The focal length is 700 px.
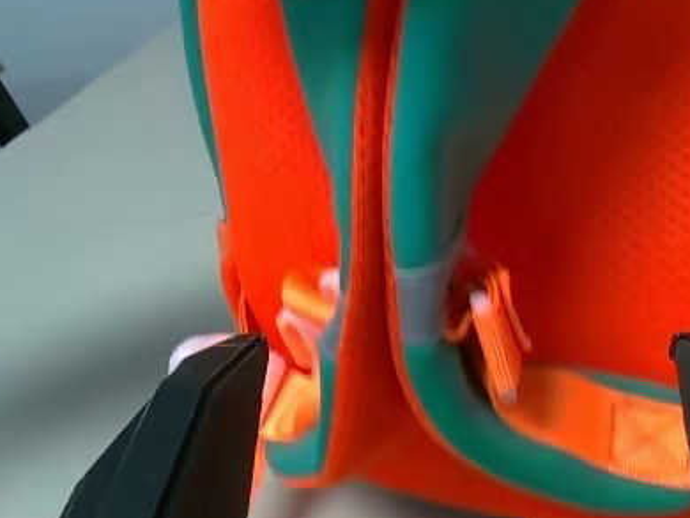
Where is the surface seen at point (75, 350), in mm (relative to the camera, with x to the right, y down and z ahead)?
(-172, 60, 463)

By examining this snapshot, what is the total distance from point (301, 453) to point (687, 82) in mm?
151

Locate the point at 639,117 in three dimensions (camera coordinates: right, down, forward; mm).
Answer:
(77, -37, 179)

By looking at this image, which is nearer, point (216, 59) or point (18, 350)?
point (216, 59)

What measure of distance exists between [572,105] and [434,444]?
10.5 centimetres

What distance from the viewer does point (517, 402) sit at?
7.00 inches

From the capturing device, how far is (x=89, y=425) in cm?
39.1

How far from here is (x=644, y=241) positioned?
0.607ft

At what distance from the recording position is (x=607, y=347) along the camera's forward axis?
194 millimetres

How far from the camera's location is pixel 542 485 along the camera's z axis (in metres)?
0.174

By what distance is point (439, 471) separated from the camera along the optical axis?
0.217m

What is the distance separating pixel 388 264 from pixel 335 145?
3.1cm

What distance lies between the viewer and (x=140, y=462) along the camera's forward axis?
8.5 centimetres

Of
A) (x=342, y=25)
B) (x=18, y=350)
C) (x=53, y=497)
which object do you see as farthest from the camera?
(x=18, y=350)

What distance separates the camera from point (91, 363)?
1.455ft

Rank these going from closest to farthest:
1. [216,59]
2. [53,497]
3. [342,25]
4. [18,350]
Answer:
1. [342,25]
2. [216,59]
3. [53,497]
4. [18,350]

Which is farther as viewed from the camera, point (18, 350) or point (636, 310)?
point (18, 350)

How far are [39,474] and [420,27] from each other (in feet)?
1.058

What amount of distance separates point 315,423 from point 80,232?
485 mm

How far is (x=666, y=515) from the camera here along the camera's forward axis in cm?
17.2

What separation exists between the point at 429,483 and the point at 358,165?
115mm

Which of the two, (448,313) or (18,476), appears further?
(18,476)

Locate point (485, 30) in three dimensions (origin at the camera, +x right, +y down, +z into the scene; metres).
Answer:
(0.031, -0.049, 0.153)
